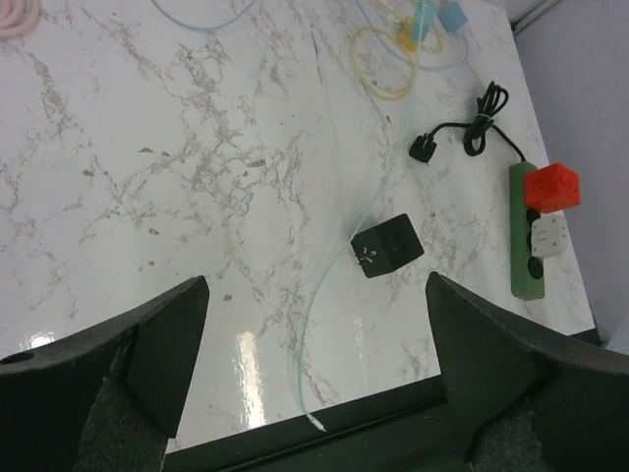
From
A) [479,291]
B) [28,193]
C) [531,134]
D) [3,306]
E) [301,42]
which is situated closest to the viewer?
[3,306]

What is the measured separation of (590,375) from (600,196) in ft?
2.869

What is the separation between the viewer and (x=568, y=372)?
65 millimetres

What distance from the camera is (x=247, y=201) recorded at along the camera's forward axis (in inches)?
18.01

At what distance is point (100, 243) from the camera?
37.6 centimetres

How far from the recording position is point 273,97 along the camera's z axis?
0.510 m

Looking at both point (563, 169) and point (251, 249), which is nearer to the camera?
point (251, 249)

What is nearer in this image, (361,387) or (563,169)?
(361,387)

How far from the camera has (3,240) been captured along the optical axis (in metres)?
0.341

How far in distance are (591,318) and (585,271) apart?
113mm

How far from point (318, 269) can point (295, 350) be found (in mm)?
101

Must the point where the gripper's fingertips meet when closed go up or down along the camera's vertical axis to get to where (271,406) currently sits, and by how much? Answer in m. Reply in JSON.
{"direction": "down", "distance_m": 0.164}

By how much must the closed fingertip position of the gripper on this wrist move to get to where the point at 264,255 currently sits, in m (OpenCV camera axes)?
(-0.063, 0.002, 0.303)

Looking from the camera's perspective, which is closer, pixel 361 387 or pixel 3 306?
pixel 3 306

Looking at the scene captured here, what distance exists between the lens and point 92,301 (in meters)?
0.362

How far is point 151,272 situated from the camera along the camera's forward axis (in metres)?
0.391

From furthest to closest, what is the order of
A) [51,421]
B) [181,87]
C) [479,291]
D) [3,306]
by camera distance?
1. [479,291]
2. [181,87]
3. [3,306]
4. [51,421]

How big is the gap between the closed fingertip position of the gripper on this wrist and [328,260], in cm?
34.0

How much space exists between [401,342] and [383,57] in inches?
17.67

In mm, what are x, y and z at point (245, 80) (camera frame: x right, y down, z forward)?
(-97, -203, 496)

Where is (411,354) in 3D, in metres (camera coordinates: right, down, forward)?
(0.122, 0.156, 0.513)

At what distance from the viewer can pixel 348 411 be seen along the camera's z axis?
1.494 ft

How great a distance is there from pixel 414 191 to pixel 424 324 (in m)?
0.197

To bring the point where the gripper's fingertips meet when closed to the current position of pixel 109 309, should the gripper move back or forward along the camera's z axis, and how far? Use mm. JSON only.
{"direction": "forward", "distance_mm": 217}

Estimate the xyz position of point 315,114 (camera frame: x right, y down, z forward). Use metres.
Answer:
(-0.006, -0.171, 0.535)

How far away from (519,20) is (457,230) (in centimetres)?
60.7

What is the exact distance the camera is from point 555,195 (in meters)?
0.611
